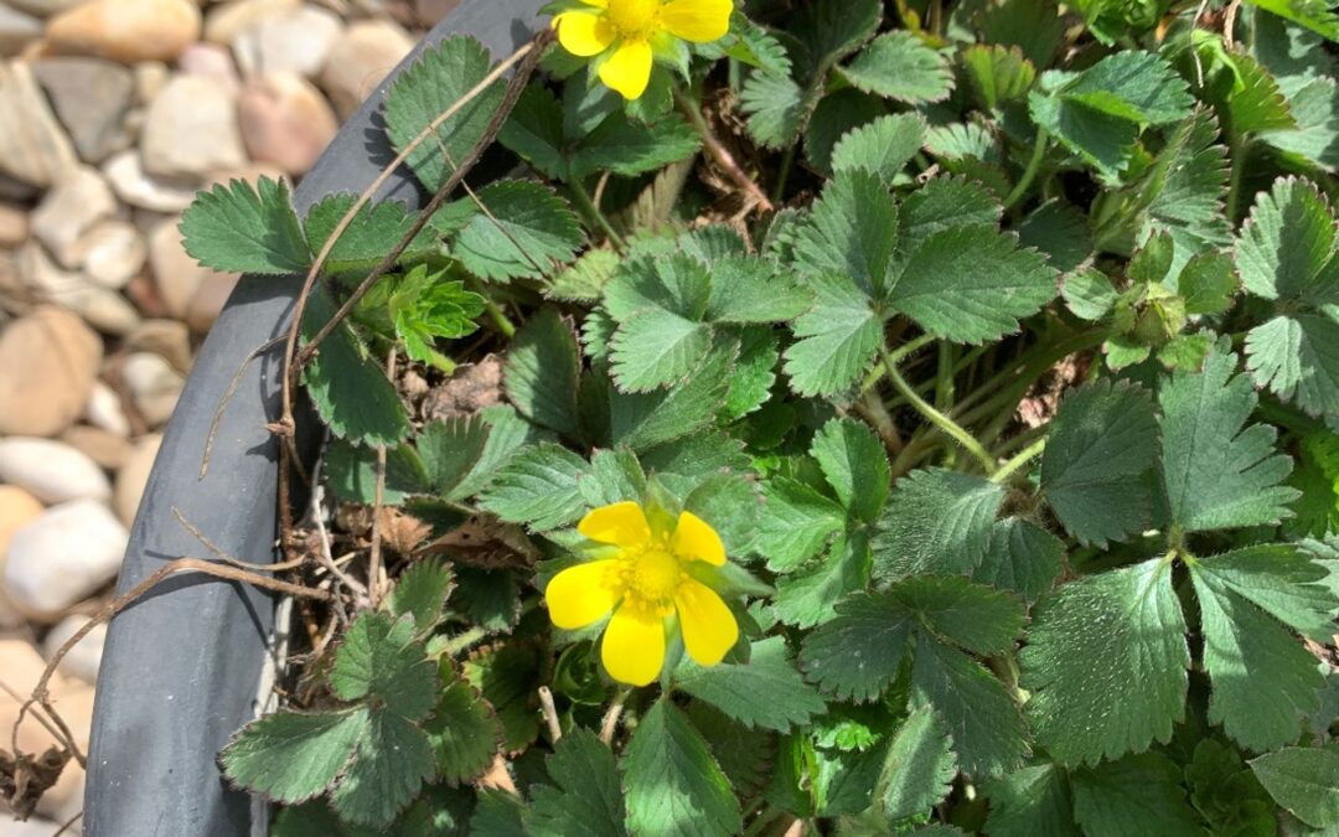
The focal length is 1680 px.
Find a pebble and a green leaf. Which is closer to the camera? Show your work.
Pebble: pixel (89, 102), depth ≈ 32.9 cm
Green leaf: pixel (1107, 664), depth ≈ 19.7 cm
Comparison: 19.7 < 32.9
Answer: green leaf
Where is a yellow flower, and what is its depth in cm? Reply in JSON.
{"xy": [646, 590], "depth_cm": 18.4}
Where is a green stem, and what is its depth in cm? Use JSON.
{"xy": [936, 416], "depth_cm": 21.5}
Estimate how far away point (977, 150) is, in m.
0.224
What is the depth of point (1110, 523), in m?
0.200
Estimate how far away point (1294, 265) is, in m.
0.212
